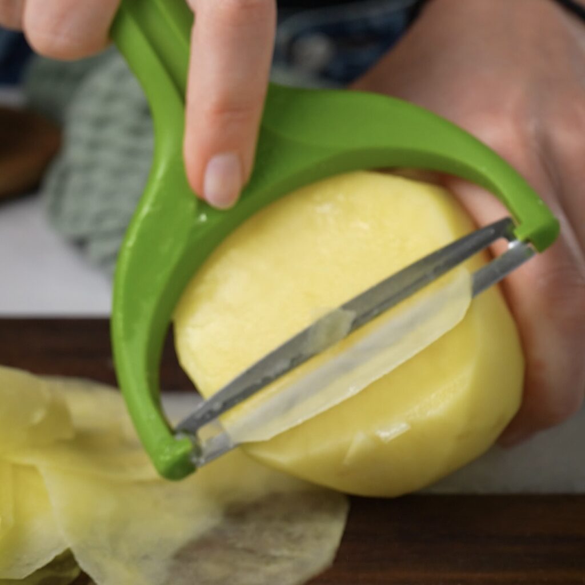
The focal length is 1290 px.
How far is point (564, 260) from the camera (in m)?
0.24
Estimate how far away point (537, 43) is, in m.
0.29
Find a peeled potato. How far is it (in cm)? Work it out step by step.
Position in the image: (324, 277)
Endpoints: (245, 223), (479, 453)
Apparent size = √((479 − 245)² + (453 − 223)²) = 328 px
Physical size ≈ 6.0 cm
Depth = focal length × physical size / apparent size = 1290 × 6.0 / 328 = 23.6 cm
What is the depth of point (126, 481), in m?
0.25
